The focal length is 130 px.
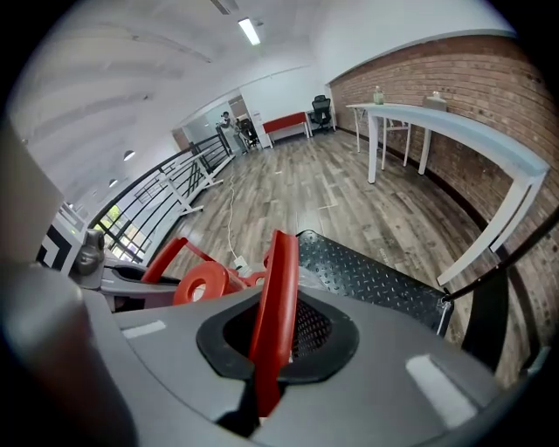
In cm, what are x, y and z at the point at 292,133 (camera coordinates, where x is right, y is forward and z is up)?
(32.6, 386.8, 292.1)

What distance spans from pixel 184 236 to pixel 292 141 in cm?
359.3

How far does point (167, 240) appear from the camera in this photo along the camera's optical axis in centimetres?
166.7

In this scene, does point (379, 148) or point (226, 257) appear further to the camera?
point (379, 148)

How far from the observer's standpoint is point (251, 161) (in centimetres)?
316.8

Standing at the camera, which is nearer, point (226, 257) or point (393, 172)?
point (226, 257)

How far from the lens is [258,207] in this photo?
4.908ft

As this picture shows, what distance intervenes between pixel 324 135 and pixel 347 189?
2802 mm

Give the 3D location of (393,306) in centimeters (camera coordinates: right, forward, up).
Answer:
(45.3, 38.3, -34.6)

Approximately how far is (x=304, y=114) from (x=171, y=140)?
510.4cm

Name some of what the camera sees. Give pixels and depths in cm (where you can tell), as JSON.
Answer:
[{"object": "deck", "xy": [375, 278], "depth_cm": 49.4}, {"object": "cap", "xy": [202, 284]}, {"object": "brick wall", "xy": [453, 65]}]

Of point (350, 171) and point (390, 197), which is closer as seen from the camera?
point (390, 197)

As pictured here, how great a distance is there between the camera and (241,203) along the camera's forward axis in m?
1.69

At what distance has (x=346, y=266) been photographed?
583 millimetres

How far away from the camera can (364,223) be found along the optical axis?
91.2 cm

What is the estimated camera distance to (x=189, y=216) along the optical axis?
199.7 centimetres

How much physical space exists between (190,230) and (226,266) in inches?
41.27

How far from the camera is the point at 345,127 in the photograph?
288.0 cm
